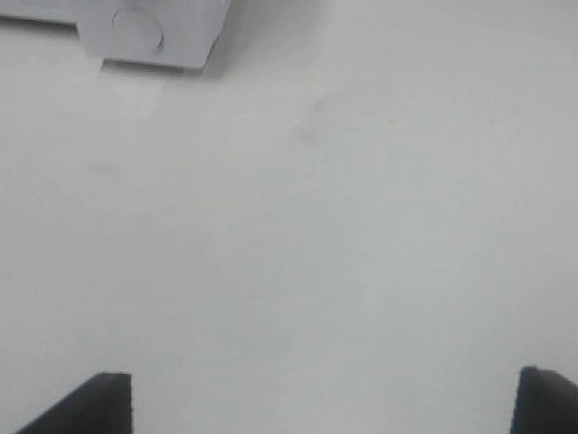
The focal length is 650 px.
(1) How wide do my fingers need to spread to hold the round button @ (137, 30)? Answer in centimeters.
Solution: Approx. 3.5 centimeters
